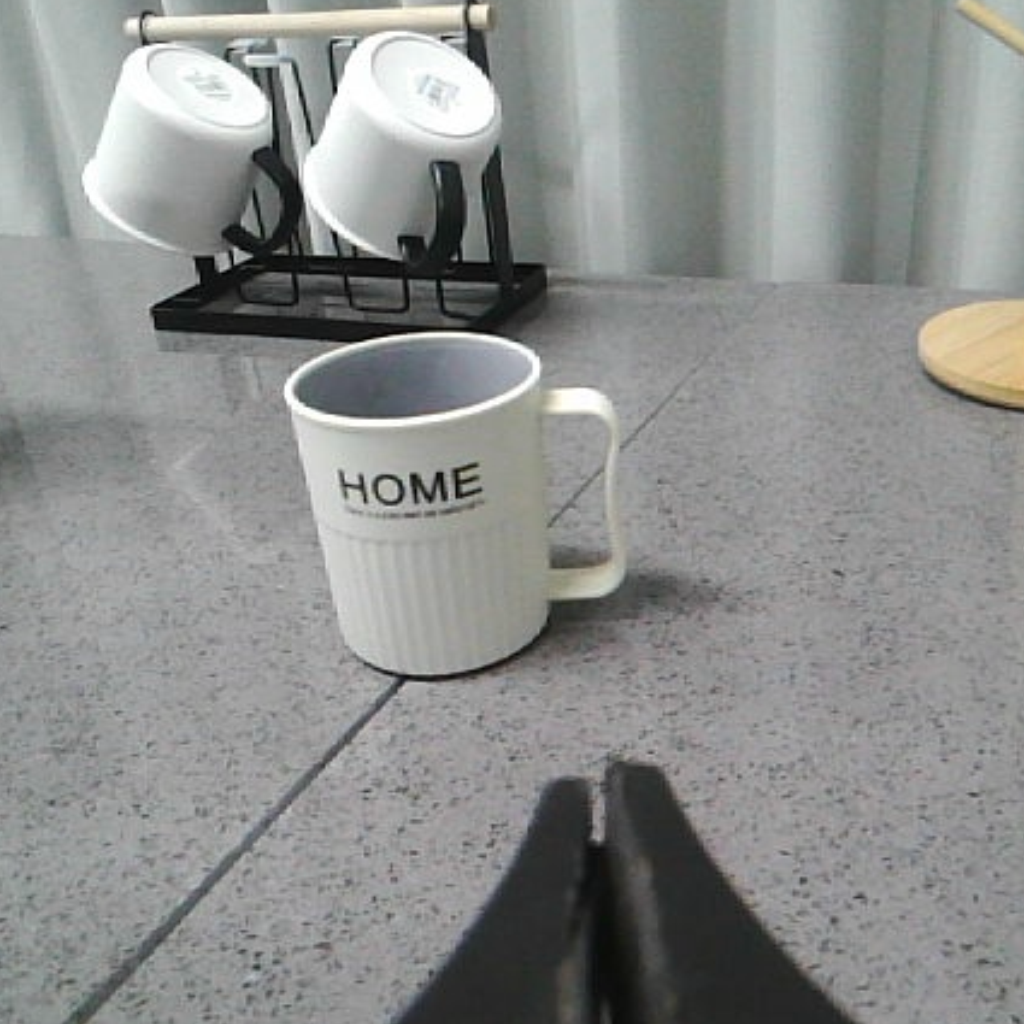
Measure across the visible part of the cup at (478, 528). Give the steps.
True size ~ 11.6 cm
Edge pixels: (432, 333), (508, 656)
Size in pixels = sqrt((508 - 432)**2 + (656 - 333)**2) = 332 px
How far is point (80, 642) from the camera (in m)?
0.434
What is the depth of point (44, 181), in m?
1.012
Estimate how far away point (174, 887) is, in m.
0.322
